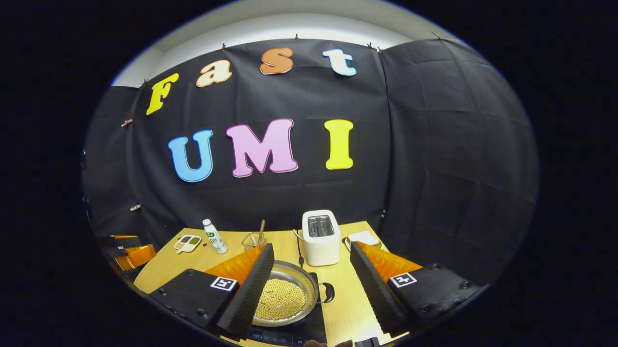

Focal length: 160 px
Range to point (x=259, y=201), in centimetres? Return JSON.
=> {"estimate_cm": 88}
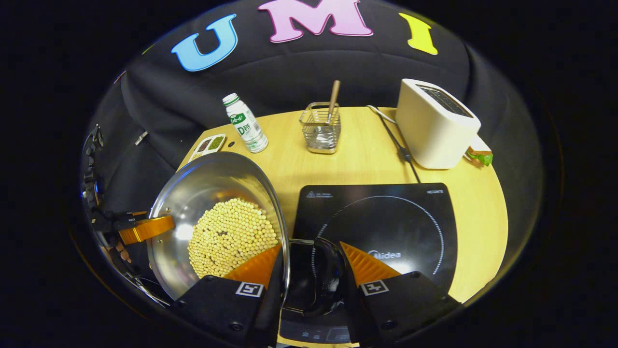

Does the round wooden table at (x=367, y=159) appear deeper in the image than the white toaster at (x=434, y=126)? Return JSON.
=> {"estimate": true}
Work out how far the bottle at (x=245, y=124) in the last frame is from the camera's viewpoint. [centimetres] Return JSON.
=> {"estimate_cm": 35}
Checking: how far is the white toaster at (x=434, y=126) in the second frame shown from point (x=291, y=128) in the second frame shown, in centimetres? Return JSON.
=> {"estimate_cm": 41}
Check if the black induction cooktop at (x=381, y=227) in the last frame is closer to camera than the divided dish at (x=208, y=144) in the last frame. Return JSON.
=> {"estimate": true}
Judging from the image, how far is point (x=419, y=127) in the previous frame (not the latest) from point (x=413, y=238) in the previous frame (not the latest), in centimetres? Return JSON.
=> {"estimate_cm": 78}
